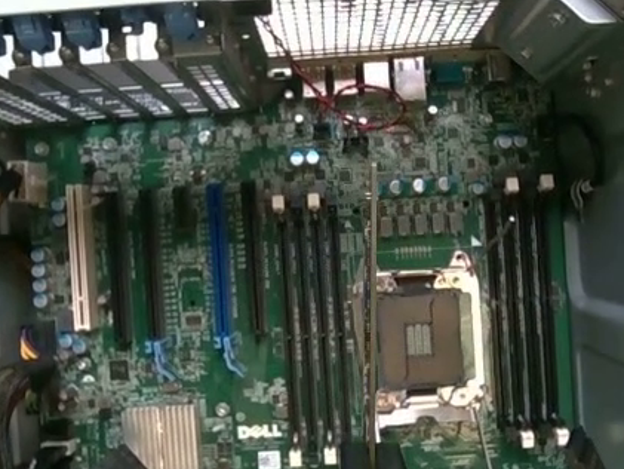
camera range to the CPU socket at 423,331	350 millimeters.
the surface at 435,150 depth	354 millimeters.
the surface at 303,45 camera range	303 millimeters.
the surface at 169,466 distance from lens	351 millimeters.
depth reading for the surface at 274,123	358 millimeters.
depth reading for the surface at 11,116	330 millimeters.
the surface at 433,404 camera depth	345 millimeters.
